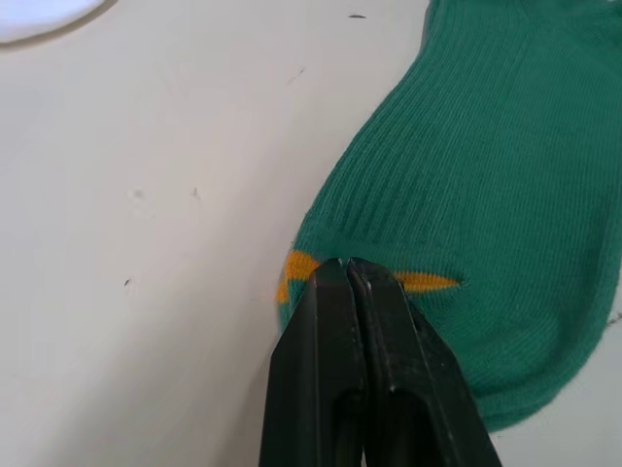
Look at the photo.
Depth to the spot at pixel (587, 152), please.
12.2 centimetres
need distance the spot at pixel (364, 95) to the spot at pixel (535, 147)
6.0 centimetres
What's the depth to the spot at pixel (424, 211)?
10.5 centimetres
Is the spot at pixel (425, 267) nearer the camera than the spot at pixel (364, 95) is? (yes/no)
yes
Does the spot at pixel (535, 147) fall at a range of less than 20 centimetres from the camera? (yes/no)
yes
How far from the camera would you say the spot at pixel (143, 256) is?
10.8 centimetres
